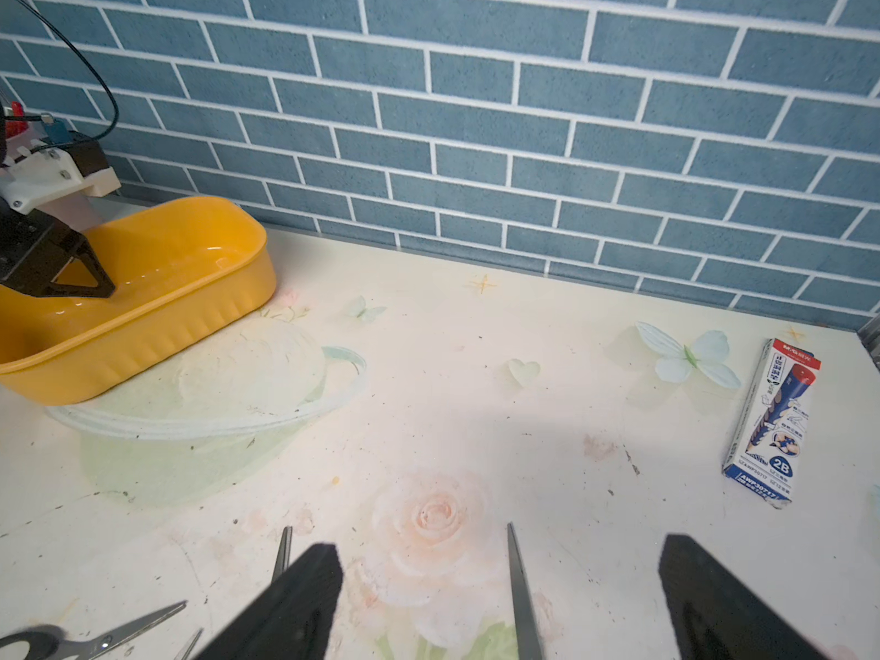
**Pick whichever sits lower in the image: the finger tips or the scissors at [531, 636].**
The scissors at [531, 636].

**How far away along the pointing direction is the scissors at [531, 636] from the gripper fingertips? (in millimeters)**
79 millimeters.

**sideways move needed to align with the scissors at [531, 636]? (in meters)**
Right 0.026 meters.

